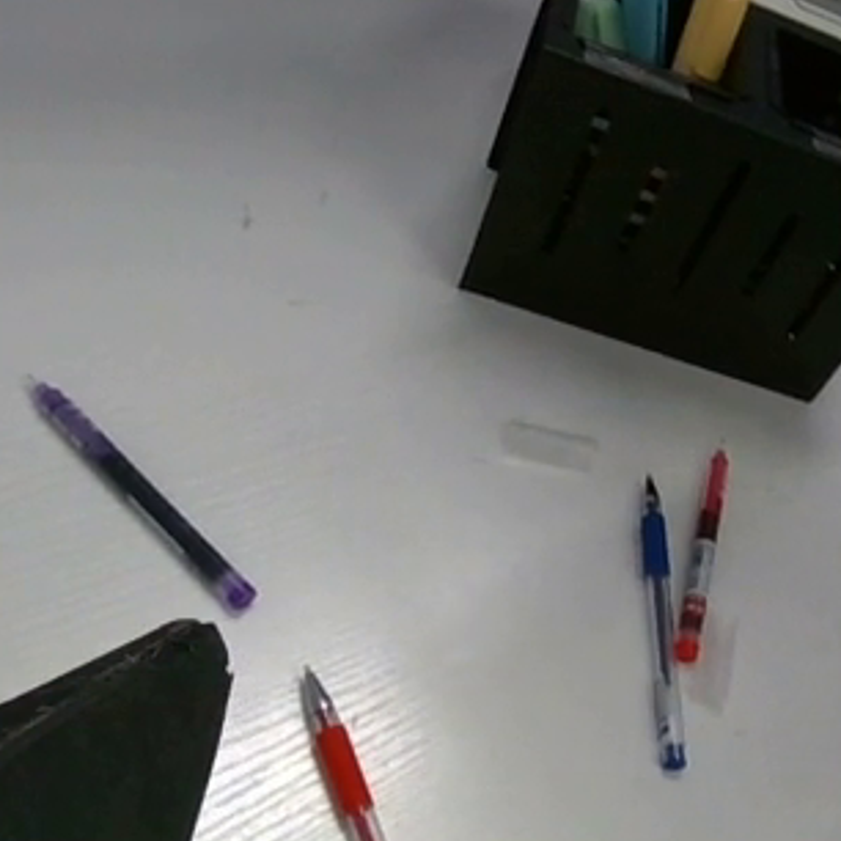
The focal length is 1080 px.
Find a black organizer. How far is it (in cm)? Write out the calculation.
Position in the image: (729, 226)
Edges: (664, 352), (780, 17)
Apparent span = √((780 - 664)² + (352 - 17)²) = 355 px
Real span ≈ 15.9 cm
Depth = focal length · real span / apparent span = 1080 · 15.9 / 355 = 48.4 cm
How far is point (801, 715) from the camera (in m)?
0.43
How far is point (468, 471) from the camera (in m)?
0.44
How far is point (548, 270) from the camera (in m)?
0.49
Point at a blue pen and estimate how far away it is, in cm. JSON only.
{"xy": [658, 556], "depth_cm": 44.2}
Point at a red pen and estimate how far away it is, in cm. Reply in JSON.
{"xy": [693, 611], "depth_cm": 43.0}
